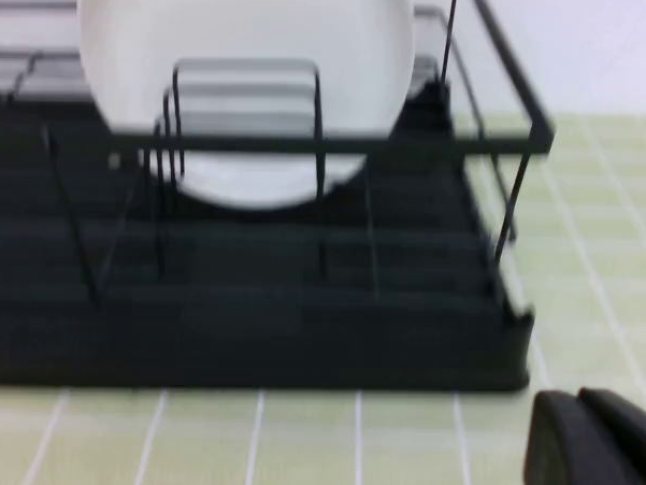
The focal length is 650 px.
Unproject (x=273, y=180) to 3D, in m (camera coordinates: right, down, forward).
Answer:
(-0.030, -0.038, 0.396)

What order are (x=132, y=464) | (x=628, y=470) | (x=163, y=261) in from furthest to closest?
1. (x=163, y=261)
2. (x=132, y=464)
3. (x=628, y=470)

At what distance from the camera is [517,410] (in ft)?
1.007

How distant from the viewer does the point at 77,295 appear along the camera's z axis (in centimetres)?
34.7

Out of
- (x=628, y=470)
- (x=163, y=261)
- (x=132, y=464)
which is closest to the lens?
(x=628, y=470)

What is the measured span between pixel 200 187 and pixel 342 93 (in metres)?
0.101

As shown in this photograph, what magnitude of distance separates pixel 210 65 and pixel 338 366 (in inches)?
7.43

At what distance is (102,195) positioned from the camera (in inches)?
16.21

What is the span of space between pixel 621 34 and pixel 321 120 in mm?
269

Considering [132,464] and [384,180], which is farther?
[384,180]

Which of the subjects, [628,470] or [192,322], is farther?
[192,322]

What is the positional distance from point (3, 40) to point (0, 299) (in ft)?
0.876

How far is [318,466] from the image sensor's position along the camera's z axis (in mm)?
281

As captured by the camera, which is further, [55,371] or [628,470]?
[55,371]

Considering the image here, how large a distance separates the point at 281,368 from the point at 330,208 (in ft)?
0.438

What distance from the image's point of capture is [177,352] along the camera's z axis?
12.56 inches

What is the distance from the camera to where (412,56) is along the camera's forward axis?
14.39 inches

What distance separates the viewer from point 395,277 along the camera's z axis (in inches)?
14.28

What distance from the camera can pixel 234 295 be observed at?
349 millimetres

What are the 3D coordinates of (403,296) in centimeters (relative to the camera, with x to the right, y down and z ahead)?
(4.4, 2.9, 35.2)

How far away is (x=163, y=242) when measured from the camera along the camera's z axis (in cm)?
37.8

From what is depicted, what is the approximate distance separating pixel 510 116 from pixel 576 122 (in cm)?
5.3

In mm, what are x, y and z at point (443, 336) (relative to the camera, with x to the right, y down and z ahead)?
(61, 47, 330)
